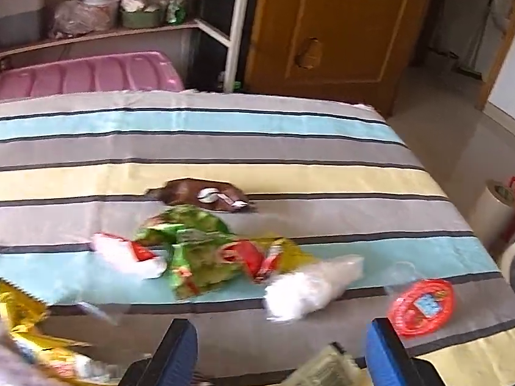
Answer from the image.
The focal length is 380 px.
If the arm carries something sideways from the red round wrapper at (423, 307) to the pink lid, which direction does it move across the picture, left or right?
left
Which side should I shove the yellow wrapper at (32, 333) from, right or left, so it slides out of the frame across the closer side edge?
right
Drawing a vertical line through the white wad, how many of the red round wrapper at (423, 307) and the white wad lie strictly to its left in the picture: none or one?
none
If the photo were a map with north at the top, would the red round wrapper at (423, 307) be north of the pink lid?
no
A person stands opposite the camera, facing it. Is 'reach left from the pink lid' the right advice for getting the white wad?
yes
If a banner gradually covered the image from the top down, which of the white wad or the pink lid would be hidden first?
the pink lid
